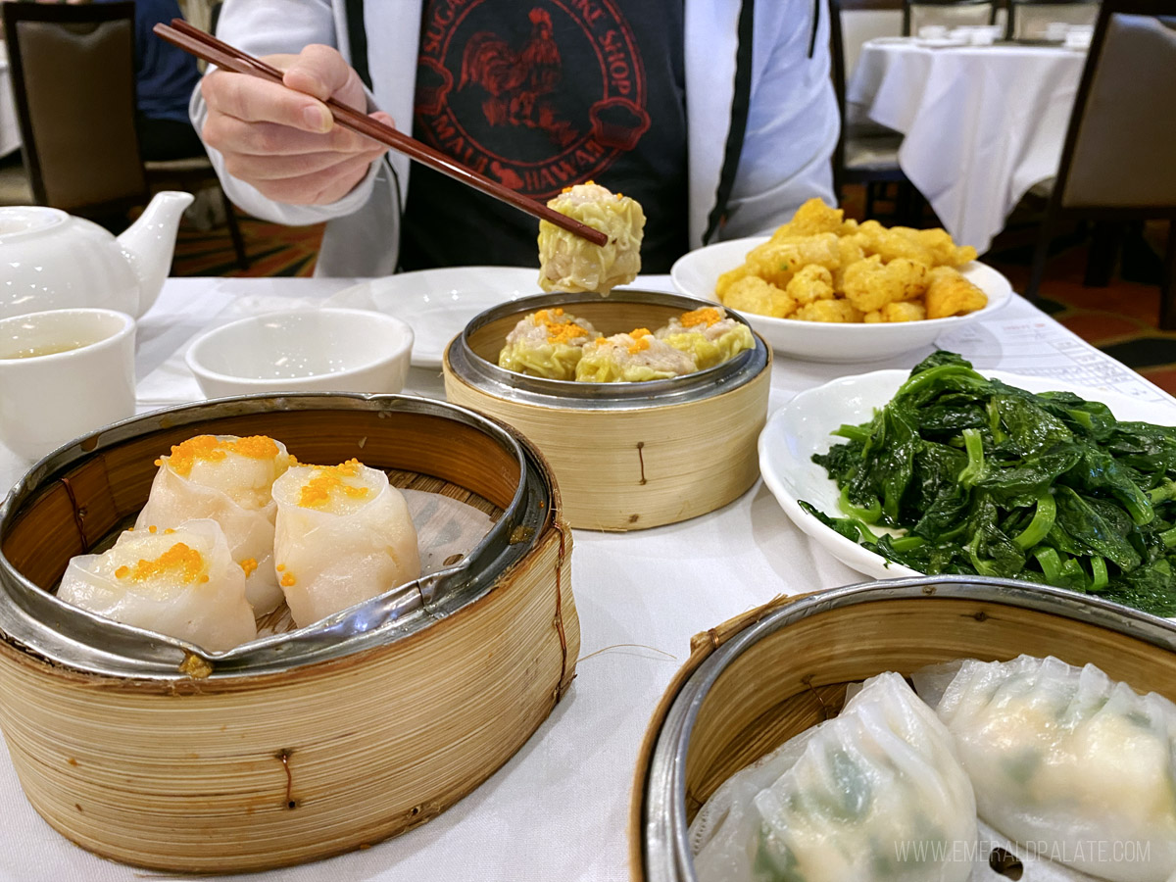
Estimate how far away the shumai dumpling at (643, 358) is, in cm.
39.1
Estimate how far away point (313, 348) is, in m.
0.474
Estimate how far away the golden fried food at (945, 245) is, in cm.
61.0
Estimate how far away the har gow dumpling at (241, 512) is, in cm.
30.1
